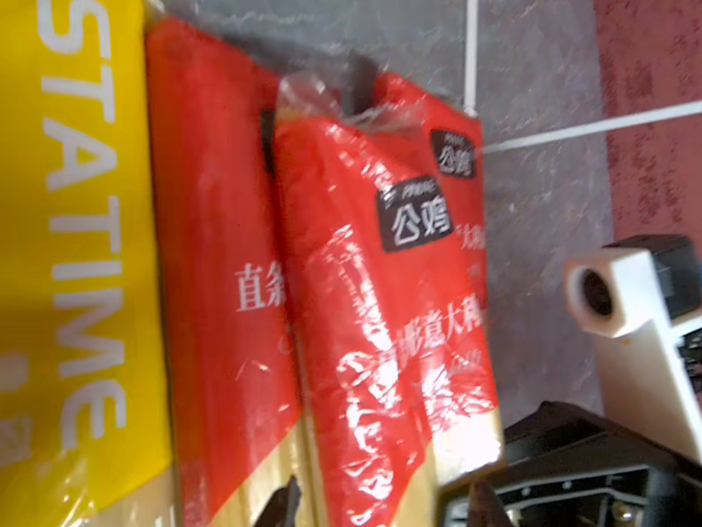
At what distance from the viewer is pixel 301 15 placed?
20.5 cm

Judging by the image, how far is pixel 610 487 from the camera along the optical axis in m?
0.177

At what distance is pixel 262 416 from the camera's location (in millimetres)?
141

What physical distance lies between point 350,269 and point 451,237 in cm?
5.5

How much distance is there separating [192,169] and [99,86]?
0.028 metres

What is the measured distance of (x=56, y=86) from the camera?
4.47 inches

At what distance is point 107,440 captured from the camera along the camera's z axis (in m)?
0.122

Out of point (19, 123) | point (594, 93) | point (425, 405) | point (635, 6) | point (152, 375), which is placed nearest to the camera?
point (19, 123)

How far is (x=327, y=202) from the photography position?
14.2 centimetres

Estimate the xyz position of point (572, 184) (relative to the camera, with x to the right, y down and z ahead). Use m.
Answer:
(0.215, -0.072, 0.453)

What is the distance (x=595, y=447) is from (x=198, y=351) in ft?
0.506

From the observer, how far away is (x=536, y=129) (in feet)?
1.289

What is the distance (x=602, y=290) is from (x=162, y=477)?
6.84 inches

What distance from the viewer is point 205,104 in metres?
0.134

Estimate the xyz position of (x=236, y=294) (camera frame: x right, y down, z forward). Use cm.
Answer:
(-3.1, 0.7, 13.7)

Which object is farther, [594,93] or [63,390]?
[594,93]

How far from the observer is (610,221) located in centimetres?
53.7

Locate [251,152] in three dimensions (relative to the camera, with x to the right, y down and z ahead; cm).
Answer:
(-2.8, -3.0, 14.1)

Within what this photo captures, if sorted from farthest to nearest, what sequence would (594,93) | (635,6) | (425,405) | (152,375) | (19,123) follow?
1. (635,6)
2. (594,93)
3. (425,405)
4. (152,375)
5. (19,123)

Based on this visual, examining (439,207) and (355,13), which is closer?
(439,207)

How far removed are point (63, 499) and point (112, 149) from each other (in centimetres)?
7.5

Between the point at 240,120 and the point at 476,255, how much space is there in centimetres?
15.2
